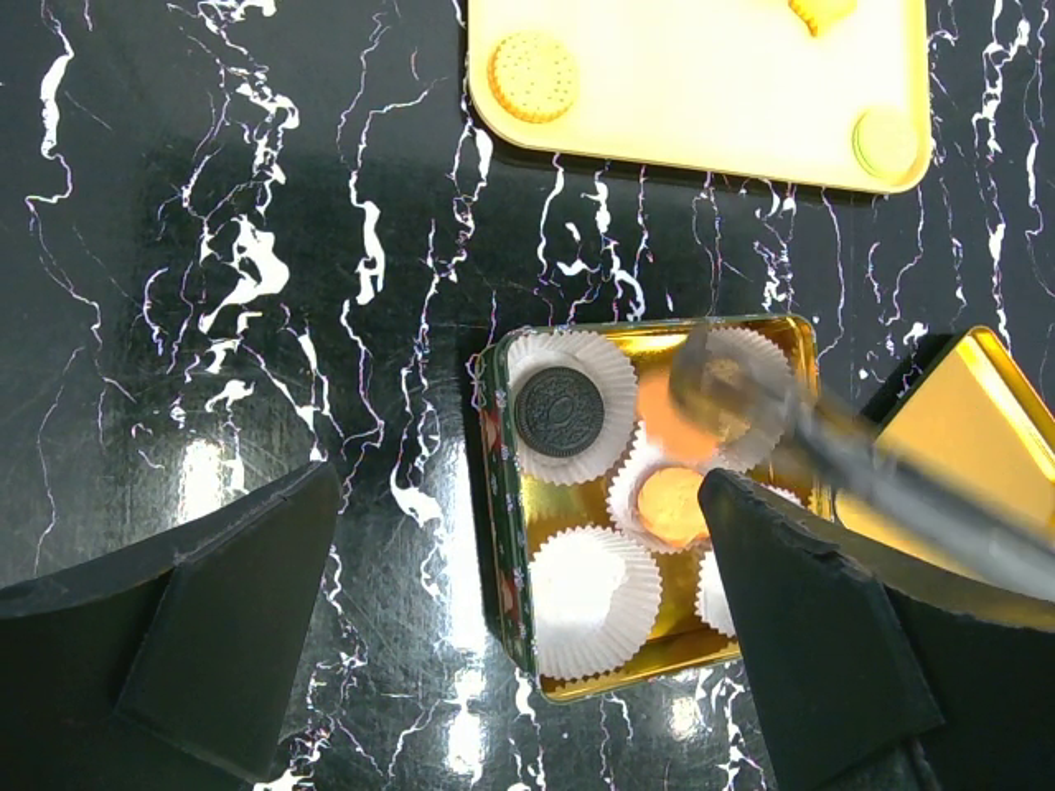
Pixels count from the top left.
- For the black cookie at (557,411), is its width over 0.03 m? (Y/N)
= Y
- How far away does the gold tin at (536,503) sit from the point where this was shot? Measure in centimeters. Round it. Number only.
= 32
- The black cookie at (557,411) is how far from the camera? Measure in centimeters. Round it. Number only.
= 32
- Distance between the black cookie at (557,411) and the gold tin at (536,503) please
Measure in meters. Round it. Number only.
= 0.05
